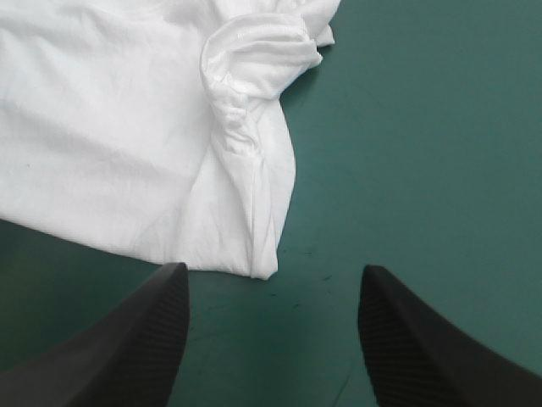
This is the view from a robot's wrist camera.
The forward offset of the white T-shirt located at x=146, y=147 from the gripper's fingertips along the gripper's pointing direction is 23.1 centimeters.
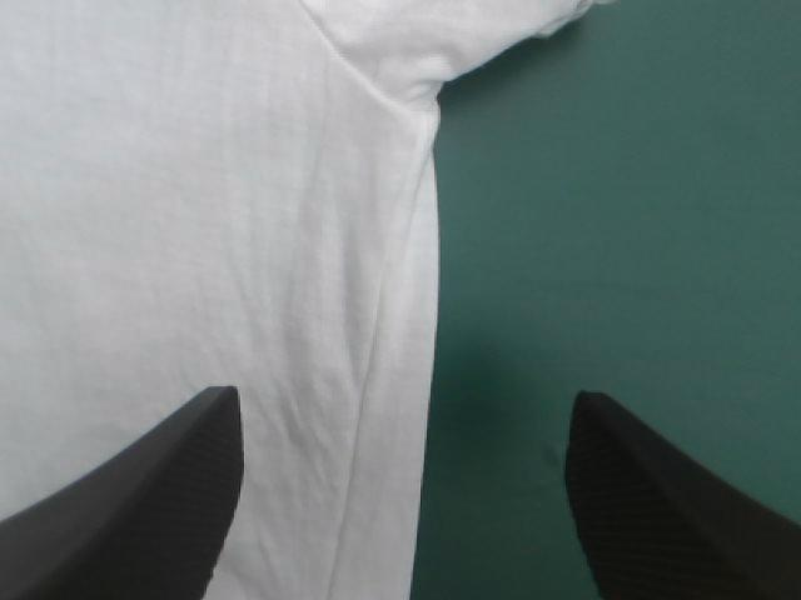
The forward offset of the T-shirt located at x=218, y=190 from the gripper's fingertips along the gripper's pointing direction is 5.6 centimeters.
